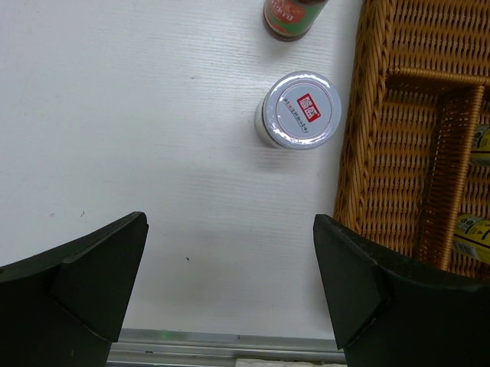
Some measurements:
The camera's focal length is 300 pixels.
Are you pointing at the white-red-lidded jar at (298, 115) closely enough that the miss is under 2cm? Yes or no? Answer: no
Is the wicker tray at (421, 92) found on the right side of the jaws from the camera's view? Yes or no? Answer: yes
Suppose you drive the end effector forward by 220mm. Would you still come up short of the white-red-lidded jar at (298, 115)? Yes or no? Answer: no
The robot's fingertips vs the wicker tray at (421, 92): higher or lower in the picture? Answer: lower
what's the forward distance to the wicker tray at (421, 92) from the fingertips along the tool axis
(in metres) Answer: around 0.197m
